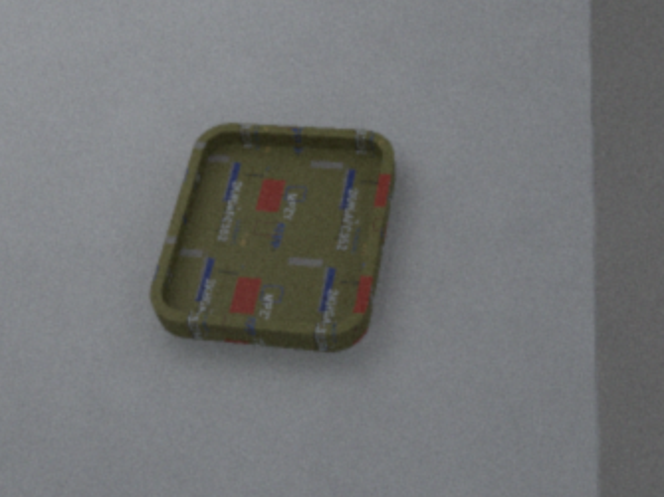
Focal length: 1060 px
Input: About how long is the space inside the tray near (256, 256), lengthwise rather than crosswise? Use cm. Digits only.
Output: 13.4
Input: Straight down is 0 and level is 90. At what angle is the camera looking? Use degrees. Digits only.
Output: 36
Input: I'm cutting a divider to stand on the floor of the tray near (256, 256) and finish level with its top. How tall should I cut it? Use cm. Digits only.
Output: 1.2
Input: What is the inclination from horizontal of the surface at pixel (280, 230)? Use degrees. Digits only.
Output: 0
